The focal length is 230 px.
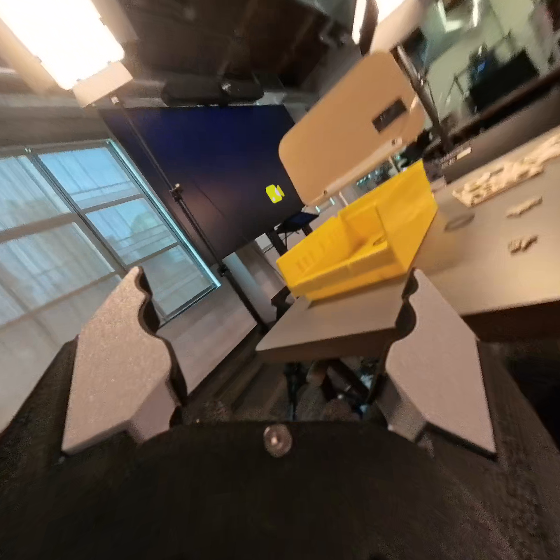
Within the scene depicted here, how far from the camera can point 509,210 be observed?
294 millimetres

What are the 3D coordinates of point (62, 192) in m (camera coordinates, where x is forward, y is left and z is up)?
(2.266, 2.097, 0.840)

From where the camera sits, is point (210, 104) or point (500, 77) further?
point (500, 77)

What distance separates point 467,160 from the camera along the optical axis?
0.651 meters

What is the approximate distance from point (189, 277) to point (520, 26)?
6.710 meters

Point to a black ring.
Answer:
(460,222)

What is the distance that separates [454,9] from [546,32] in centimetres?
156.2

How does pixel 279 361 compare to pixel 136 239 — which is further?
pixel 136 239

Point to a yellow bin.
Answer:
(363,242)

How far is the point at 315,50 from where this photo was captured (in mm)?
4071

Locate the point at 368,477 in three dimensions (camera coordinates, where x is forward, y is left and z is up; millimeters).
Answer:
(45, -17, -38)

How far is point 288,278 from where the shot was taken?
0.438 m

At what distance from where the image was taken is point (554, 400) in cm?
41.9

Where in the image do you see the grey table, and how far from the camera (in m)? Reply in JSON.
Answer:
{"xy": [348, 321], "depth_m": 0.294}

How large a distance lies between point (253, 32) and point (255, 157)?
8.155 ft

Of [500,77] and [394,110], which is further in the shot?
[500,77]

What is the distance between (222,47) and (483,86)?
2960mm

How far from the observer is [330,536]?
38 millimetres

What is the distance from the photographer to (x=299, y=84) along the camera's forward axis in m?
4.724

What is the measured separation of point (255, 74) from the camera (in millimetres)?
3526
